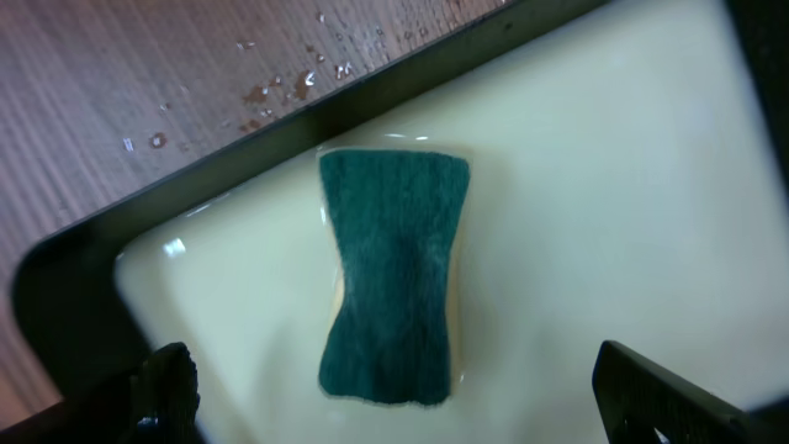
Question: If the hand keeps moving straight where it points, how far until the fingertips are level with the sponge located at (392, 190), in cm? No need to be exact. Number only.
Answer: 5

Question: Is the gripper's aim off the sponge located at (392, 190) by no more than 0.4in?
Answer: No

